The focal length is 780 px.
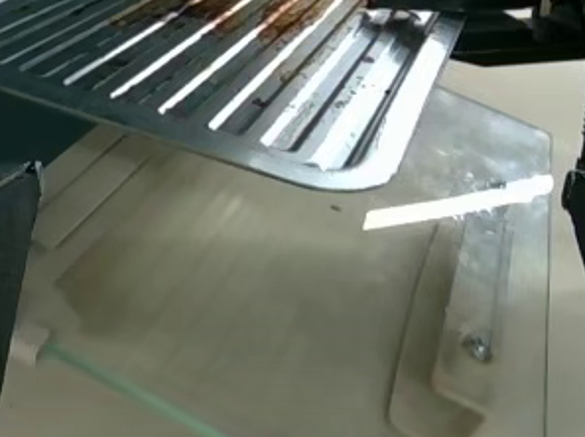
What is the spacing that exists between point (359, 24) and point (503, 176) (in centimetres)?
13.2

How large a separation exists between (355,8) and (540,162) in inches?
6.16

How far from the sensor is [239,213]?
288 millimetres

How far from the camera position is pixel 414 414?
0.786ft

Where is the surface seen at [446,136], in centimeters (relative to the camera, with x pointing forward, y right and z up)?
(38.7, 7.5, 4.1)

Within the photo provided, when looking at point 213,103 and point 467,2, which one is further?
point 467,2

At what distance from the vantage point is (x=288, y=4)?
27.5cm

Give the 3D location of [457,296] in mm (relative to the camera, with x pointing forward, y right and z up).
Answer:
(286, 59, -27)

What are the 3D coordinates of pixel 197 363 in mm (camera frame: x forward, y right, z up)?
(230, -28, -42)

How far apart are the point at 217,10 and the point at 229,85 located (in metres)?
0.056

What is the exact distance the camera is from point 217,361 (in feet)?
0.764

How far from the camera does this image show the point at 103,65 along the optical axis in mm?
209

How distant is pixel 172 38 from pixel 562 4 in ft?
0.472

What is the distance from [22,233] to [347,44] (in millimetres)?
176

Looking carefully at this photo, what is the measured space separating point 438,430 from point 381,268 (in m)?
0.068

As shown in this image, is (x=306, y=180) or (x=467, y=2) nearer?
(x=306, y=180)

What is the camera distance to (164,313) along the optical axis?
24.1 centimetres

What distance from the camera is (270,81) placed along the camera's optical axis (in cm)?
22.1

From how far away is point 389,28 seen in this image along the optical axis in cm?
26.4

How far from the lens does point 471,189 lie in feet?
1.134
